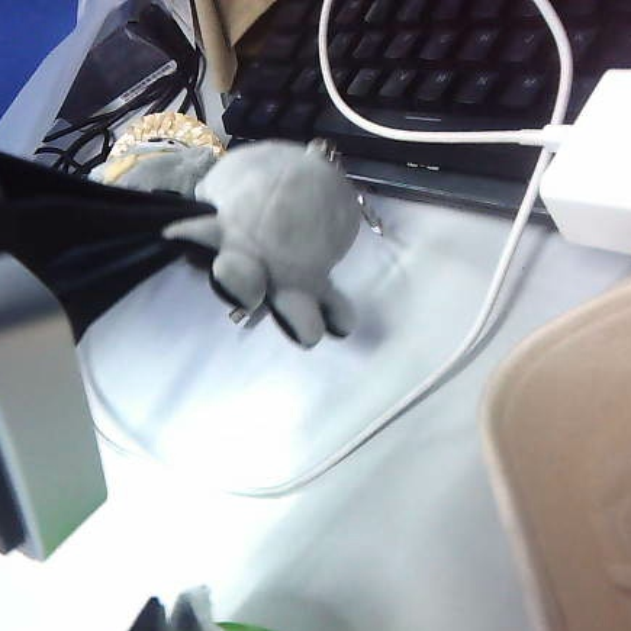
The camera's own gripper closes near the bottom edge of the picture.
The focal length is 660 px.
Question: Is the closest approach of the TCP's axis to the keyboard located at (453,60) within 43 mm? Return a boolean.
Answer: false

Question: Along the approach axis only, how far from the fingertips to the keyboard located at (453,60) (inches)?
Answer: Along where the gripper points, the separation between its tips and the keyboard located at (453,60) is 9 in.

